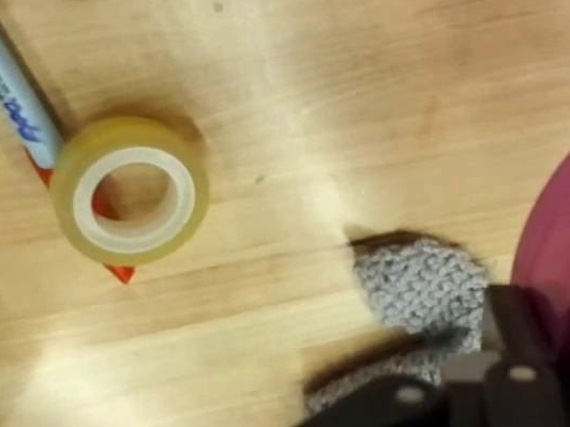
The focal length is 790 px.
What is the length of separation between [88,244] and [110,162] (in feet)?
0.090

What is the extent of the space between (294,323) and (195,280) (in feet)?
0.143

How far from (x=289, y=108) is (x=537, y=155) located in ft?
0.293

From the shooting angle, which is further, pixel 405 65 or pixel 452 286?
pixel 452 286

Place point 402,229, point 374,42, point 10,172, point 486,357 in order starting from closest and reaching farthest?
point 486,357 < point 374,42 < point 10,172 < point 402,229

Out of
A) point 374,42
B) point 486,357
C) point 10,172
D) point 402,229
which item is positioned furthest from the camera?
point 402,229

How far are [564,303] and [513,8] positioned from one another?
0.125 m

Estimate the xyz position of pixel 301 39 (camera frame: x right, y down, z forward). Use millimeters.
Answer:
(5, -52, 239)

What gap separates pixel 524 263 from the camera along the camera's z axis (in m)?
0.166

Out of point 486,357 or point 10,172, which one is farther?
point 10,172

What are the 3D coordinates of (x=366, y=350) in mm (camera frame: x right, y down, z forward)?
(34, 57, 322)

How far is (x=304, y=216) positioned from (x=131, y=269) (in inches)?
2.45

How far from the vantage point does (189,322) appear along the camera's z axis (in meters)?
0.306

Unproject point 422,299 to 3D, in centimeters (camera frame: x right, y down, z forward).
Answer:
(5.2, 3.3, 29.4)

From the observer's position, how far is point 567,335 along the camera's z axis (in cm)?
13.6

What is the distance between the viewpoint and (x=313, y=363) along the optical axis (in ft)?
1.064

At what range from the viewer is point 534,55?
0.246 meters

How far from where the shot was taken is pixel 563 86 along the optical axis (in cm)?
25.3

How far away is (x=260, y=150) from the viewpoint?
26.1 cm

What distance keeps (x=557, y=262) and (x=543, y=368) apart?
0.034 meters

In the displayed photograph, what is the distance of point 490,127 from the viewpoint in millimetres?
261

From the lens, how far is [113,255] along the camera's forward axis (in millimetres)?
254

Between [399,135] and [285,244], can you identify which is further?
[285,244]
